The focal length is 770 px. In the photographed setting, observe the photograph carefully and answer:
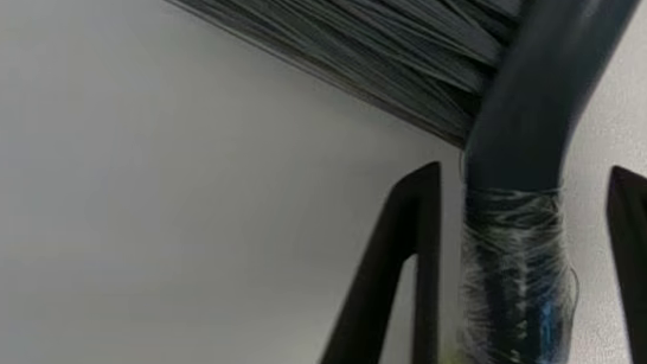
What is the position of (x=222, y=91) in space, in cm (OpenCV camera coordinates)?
(-1.8, -1.7, 15.0)

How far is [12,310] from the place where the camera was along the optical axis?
159 mm

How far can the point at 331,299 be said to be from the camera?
0.151 m

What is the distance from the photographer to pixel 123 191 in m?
0.154

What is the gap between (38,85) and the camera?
0.154 meters

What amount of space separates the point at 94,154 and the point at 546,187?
8.9 centimetres

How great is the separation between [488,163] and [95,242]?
8.4 cm

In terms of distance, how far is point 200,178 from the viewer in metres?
0.152

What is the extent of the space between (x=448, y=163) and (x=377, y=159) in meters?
0.014

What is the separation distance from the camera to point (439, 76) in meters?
0.112

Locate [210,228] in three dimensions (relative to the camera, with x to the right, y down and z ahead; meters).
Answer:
(-0.021, 0.009, 0.153)

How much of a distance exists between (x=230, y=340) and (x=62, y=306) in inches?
1.28

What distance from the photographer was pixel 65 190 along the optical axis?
0.156 m

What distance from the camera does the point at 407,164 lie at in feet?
0.481

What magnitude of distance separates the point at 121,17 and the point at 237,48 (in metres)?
0.021

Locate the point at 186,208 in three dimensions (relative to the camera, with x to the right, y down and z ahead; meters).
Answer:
(-0.025, 0.005, 0.153)

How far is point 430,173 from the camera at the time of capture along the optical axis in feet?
0.389
